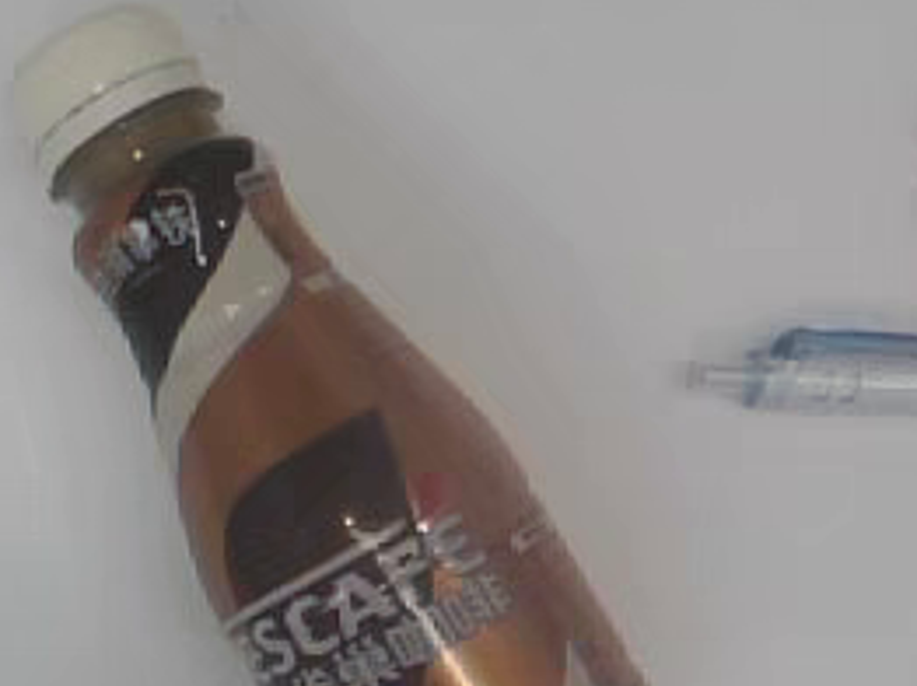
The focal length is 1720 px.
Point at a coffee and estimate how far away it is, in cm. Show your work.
Location: (351, 645)
Edges: (189, 553), (464, 392)
Size in the image = sqrt((464 - 189)^2 + (553 - 392)^2) = 319 px
Real size: about 5.3 cm
Depth = focal length * real size / size in the image = 1720 * 5.3 / 319 = 28.6 cm
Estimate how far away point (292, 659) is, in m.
0.27
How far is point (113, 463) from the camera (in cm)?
32.0
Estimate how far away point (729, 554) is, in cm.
32.7
